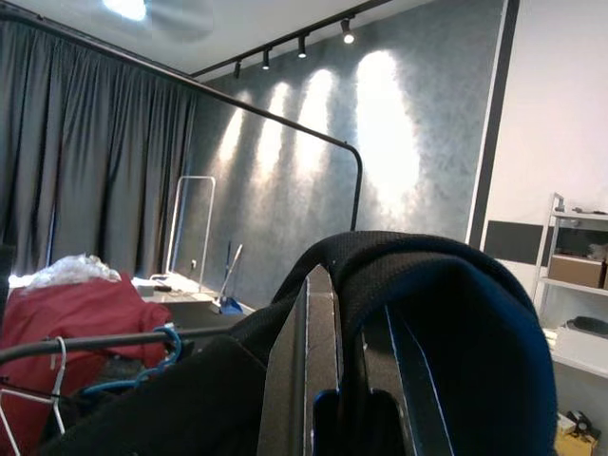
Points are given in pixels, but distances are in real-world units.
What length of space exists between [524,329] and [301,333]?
5.4cm

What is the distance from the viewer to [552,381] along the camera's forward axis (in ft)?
0.311

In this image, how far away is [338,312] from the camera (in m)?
0.077

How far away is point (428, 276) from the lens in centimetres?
8.6

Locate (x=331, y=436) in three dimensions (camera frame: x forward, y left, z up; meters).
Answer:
(0.063, -0.004, -0.034)

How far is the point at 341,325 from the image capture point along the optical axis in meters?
0.075

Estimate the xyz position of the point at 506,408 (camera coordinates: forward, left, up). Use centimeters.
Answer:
(9.3, -4.9, -4.4)

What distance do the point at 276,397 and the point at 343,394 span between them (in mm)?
12

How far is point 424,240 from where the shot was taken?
95mm

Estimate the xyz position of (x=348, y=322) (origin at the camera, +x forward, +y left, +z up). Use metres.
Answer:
(0.075, -0.008, -0.018)

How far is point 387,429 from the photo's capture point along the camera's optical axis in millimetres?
60

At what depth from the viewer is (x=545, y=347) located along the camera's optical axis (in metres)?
0.092

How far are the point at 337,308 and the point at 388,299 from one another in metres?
0.011

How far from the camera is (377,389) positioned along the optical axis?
61 millimetres

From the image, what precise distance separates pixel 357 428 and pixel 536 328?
0.179 feet

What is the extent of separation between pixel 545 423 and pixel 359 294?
6.0cm

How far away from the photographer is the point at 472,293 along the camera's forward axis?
0.293 ft

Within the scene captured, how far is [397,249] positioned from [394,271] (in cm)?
1.1

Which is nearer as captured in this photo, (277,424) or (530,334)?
(277,424)
